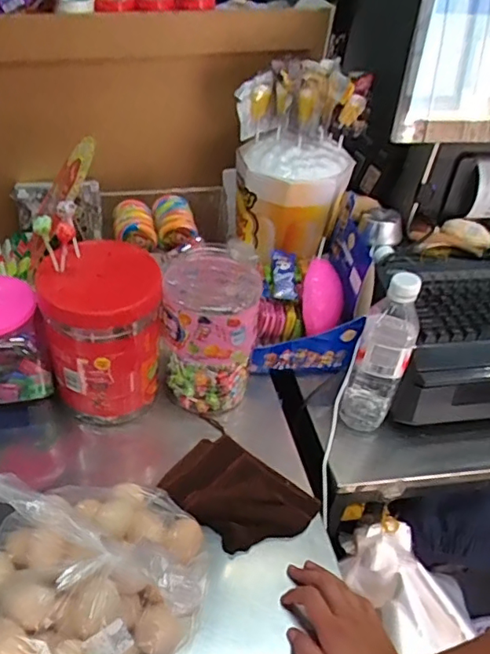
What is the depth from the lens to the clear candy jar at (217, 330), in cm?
75.0
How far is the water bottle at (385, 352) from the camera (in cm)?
71.0
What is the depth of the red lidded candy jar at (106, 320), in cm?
72.9
